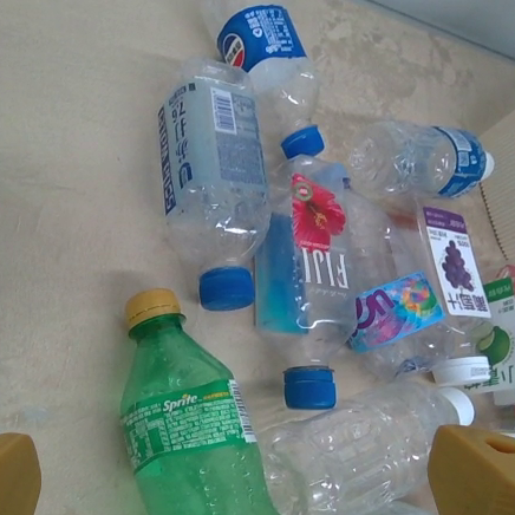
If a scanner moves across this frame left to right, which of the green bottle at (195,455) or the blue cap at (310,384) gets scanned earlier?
The green bottle
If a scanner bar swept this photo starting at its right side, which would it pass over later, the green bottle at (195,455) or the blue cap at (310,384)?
The green bottle
